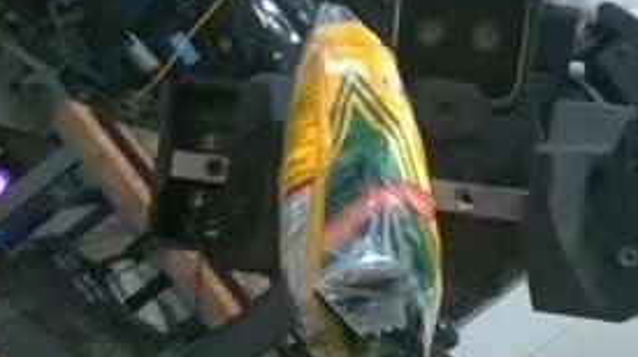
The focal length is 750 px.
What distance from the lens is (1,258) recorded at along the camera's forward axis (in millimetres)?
2525

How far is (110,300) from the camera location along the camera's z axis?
306.4 cm

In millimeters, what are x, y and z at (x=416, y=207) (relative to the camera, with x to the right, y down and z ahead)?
(12, 4, 96)

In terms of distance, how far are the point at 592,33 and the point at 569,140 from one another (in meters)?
0.107

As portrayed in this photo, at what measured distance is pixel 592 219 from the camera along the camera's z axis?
0.205 meters

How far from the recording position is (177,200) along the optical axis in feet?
0.830

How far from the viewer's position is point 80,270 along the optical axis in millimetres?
3014

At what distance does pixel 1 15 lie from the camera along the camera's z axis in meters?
4.595

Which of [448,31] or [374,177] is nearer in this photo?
[374,177]

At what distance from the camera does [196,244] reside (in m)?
0.250

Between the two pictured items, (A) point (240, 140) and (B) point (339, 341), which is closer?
(B) point (339, 341)

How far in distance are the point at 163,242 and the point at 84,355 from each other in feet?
8.263

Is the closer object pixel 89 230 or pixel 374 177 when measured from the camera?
pixel 374 177

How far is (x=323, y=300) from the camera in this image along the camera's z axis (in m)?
0.093

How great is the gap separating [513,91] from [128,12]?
4.499 meters

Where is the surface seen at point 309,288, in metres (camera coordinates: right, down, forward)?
(-0.001, 0.014, 0.095)

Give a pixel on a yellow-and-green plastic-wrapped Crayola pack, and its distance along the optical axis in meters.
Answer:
(353, 172), 0.101 meters
